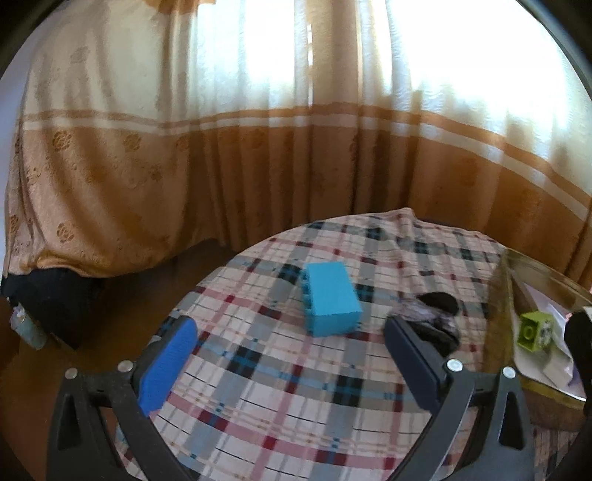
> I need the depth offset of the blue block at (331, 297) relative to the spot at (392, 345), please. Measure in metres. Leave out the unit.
0.089
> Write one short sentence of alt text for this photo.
A robot gripper's view of a blue block on a plaid cloth in front of sunlit curtains.
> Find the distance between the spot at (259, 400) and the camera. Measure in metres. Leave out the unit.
0.135
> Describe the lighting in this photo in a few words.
Backlit by bright daylight through curtains
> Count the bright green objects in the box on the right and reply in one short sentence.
There is one bright green object in the box.
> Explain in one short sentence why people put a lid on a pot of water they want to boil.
A lid traps heat, so the water boils faster.
